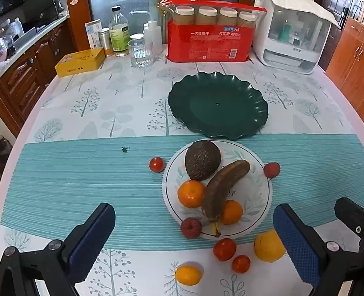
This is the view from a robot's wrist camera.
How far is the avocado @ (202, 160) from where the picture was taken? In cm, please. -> 30.5
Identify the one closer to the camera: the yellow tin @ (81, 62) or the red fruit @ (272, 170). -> red fruit
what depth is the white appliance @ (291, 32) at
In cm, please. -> 48.4
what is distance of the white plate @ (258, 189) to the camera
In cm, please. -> 32.3
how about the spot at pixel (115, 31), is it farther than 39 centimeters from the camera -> yes
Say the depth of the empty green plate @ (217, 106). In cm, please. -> 44.6
